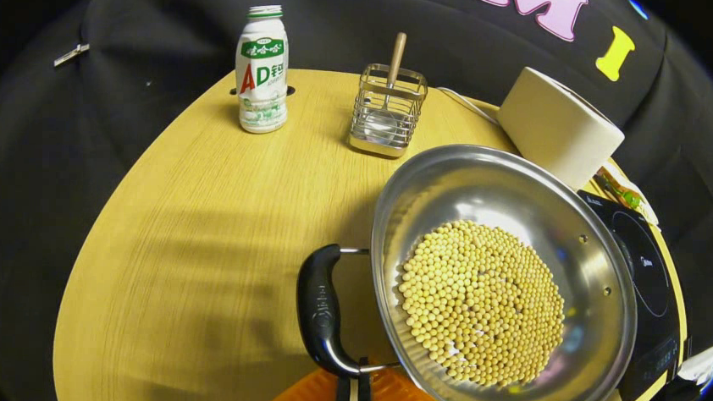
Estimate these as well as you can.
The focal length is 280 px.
What's the camera depth reading for the table located at (193, 250)?
[A] 0.394 m
[B] 0.760 m
[C] 0.204 m
[D] 0.106 m
Answer: C
Determine whether the pot located at (503, 288) is positioned at a distance of less than 0.5 m from the camera.
[A] Yes
[B] No
Answer: A
Can you estimate how far the table located at (193, 250) is from the pot located at (503, 288)?
[A] 0.142 m
[B] 0.070 m
[C] 0.286 m
[D] 0.579 m
Answer: C
Between the black handle located at (319, 318) and the spot at (184, 350), how much farther out is the latter?
[A] 0.032 m
[B] 0.015 m
Answer: A
Please report how much more distance separates the camera from the spot at (577, 261) than from the spot at (557, 335).
[A] 0.047 m
[B] 0.076 m
Answer: A
ok so the spot at (510, 68) and the spot at (216, 348), which one is further away from the camera in this shot
[A] the spot at (510, 68)
[B] the spot at (216, 348)
Answer: A
distance from camera to the spot at (309, 48)?
[A] 1.184 m
[B] 0.541 m
Answer: B
What's the z-distance of the spot at (433, 55) from the camera?
[A] 1.661 m
[B] 0.579 m
[C] 0.981 m
Answer: B
